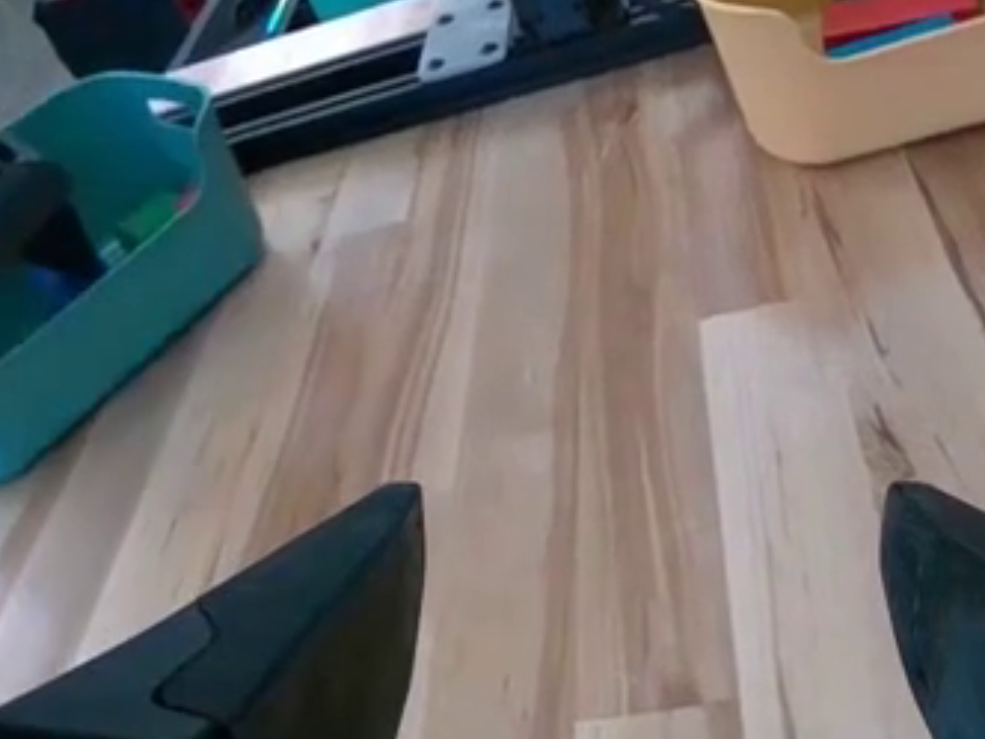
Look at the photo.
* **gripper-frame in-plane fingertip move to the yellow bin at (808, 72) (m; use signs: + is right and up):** +0.073, +0.036
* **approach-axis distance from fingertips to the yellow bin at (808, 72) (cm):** 26.4
